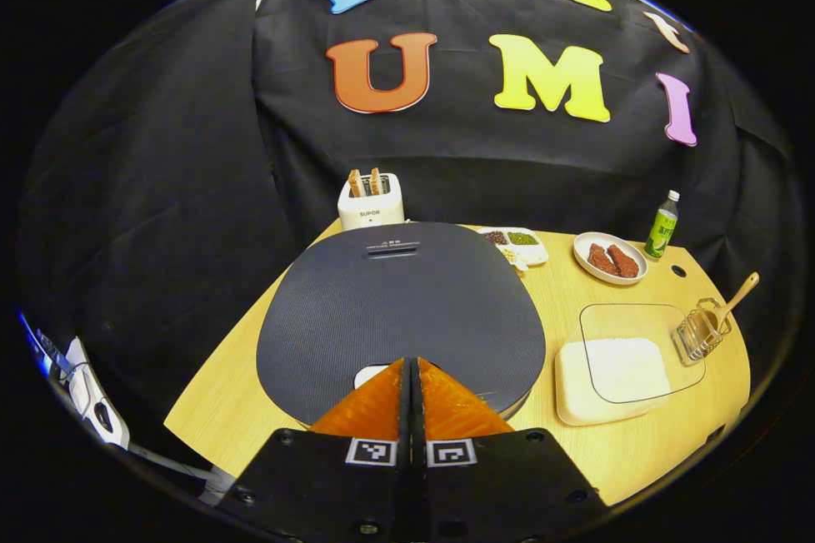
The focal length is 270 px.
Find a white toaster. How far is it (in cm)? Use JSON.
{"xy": [371, 201], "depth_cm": 46.1}
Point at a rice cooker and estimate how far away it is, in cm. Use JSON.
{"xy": [402, 313], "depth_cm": 17.7}
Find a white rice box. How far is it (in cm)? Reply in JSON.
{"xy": [608, 376], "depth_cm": 23.5}
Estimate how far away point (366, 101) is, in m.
0.586
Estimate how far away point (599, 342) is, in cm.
29.7
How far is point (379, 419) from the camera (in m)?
0.085
